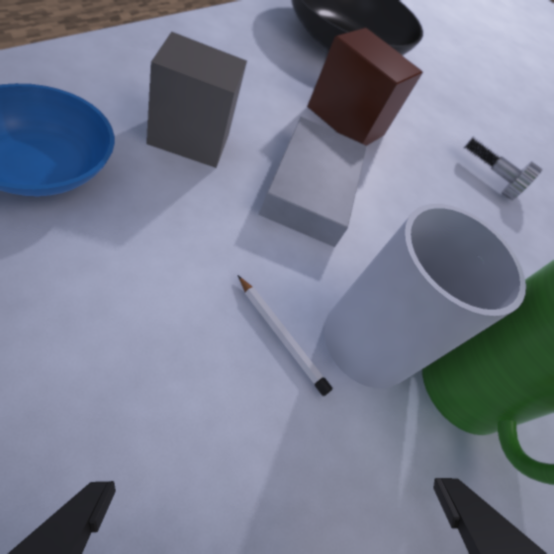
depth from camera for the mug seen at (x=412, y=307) Roughly 0.196 metres.
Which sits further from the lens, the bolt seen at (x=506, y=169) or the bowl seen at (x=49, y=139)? The bolt.
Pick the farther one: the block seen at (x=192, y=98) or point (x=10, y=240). The block seen at (x=192, y=98).
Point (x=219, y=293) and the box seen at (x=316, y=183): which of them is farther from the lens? The box seen at (x=316, y=183).
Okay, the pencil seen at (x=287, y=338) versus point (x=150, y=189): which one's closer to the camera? The pencil seen at (x=287, y=338).
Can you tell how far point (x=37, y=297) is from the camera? Roughly 0.228 metres.
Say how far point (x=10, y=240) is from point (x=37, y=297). Roughly 0.042 metres.
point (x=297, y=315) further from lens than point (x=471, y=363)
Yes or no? Yes.
